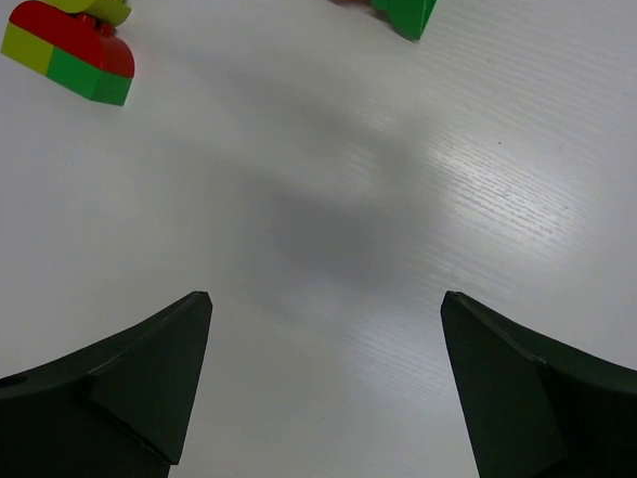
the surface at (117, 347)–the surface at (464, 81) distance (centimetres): 22.5
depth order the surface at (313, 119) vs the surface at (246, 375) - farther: surface at (246, 375)
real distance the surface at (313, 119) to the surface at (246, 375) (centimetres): 18.2
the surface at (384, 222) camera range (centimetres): 26.5
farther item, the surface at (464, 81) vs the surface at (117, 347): surface at (464, 81)
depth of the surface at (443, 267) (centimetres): 26.3
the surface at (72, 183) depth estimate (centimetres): 30.2
